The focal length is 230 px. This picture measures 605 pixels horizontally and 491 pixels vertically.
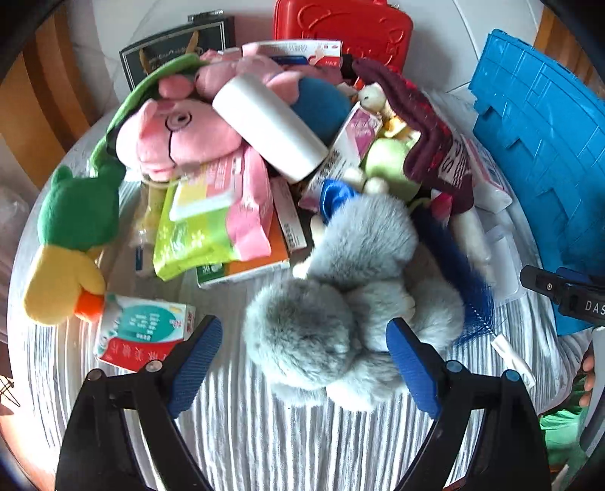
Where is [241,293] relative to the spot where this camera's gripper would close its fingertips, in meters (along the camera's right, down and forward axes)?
(-0.052, -0.002, 0.066)

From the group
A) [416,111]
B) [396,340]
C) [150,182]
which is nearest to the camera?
[396,340]

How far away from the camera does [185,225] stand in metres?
0.156

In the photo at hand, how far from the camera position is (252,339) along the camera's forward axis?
12.3 cm

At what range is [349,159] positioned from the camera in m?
0.174

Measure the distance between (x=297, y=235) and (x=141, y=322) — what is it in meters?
0.159

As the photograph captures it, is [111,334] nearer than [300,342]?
No

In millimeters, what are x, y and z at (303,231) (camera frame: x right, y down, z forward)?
(2, -22, 207)

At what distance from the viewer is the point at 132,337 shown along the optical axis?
15.5 cm

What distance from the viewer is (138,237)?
0.585 ft

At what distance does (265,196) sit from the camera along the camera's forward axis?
16.7cm

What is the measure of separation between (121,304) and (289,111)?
0.228 meters

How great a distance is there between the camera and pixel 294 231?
0.195m

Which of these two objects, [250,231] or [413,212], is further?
[413,212]

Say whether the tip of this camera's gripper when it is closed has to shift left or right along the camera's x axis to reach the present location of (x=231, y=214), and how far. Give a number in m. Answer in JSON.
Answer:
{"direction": "left", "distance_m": 0.048}

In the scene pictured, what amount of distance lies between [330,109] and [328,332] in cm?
18.4

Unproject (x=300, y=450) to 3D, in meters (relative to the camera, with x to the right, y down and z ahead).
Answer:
(-0.001, 0.156, 0.137)

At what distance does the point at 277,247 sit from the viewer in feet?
0.618

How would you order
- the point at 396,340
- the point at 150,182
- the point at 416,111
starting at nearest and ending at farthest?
the point at 396,340, the point at 416,111, the point at 150,182

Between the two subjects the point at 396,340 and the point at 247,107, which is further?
the point at 247,107

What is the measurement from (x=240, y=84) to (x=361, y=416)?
0.278m

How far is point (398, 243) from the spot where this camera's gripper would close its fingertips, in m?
0.072

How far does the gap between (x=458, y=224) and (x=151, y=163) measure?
29.8 centimetres

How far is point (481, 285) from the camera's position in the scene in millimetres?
169

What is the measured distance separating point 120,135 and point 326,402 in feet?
0.939

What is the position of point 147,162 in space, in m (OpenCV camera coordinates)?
(-0.130, -0.079, 0.154)

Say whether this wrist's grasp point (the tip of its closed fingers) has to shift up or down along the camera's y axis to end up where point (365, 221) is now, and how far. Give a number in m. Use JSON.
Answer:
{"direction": "up", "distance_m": 0.054}
